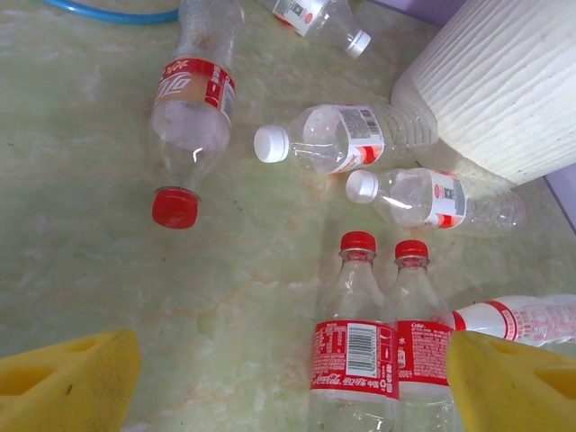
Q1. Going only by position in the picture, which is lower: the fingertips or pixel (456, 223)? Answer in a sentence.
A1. In the picture, the fingertips appear lower than pixel (456, 223).

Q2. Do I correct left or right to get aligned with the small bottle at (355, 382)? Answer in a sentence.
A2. From the hand's current position, the small bottle at (355, 382) is to the right.

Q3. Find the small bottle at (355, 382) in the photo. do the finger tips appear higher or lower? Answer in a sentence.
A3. The finger tips are higher in the photo.

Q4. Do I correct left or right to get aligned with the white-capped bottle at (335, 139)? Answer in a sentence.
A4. From the hand's current position, the white-capped bottle at (335, 139) is to the right.

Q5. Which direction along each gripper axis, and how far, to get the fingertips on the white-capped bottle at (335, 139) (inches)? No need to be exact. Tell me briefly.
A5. You'd move 1 in right, 1 in down and 10 in forward.

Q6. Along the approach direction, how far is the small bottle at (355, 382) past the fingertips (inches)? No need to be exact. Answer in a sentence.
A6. Ignoring sideways offset, the small bottle at (355, 382) is ahead of the fingertips along the gripper's axis by 3 in.

